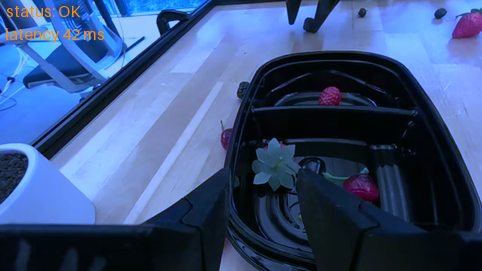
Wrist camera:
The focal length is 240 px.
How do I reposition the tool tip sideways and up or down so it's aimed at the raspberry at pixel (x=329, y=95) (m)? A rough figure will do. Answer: right by 0.08 m and up by 0.01 m
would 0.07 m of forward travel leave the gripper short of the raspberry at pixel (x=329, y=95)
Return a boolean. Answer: true
